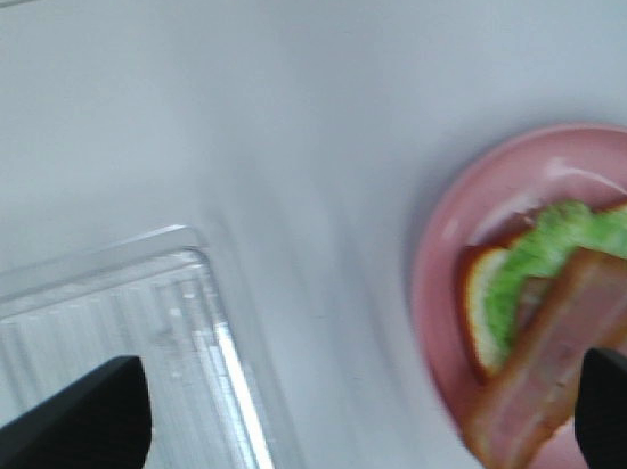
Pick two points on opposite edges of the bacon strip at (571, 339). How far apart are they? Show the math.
Actual span ~ 13.0 cm
Endpoints: (486, 467), (624, 260)
Span in pixels = sqrt((624 - 486)**2 + (467 - 260)**2) = 249 px
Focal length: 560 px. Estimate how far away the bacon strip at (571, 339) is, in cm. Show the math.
Depth = focal length * actual span / span in pixels = 560 * 13.0 / 249 = 29.2 cm
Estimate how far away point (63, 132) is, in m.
0.30
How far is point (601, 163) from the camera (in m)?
0.32
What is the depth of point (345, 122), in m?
0.32
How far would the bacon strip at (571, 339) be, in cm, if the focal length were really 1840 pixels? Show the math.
Depth = focal length * actual span / span in pixels = 1840 * 13.0 / 249 = 96.1 cm
